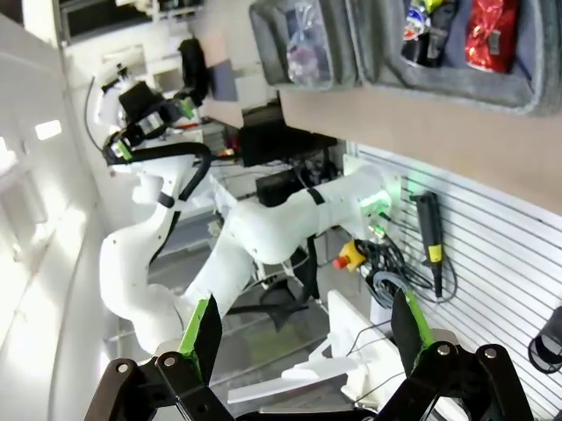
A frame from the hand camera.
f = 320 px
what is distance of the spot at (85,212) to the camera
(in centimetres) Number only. 414.0
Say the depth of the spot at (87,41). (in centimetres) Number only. 432.9
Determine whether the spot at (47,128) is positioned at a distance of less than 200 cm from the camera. no
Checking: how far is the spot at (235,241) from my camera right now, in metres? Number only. 0.735
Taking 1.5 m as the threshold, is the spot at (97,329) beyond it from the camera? yes
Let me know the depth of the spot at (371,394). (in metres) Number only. 0.999
